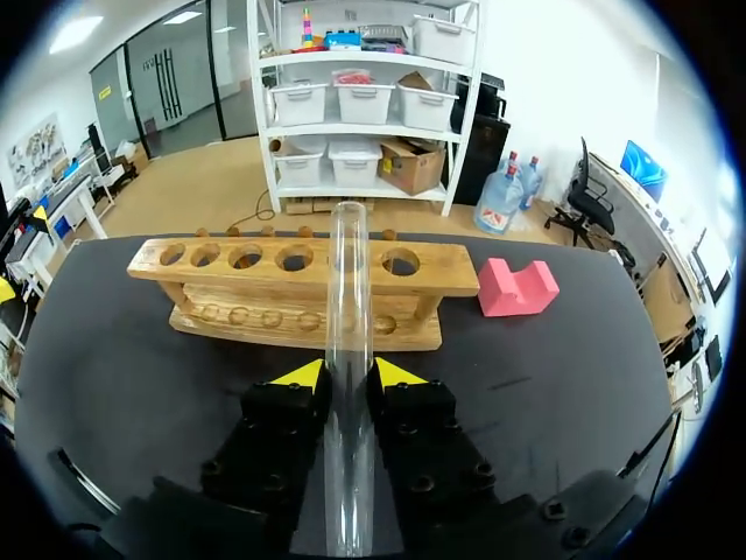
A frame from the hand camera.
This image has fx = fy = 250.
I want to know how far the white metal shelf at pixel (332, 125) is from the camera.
Maybe 1121 millimeters.

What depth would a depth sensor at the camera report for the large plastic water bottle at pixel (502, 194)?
I'd say 1250 millimeters.

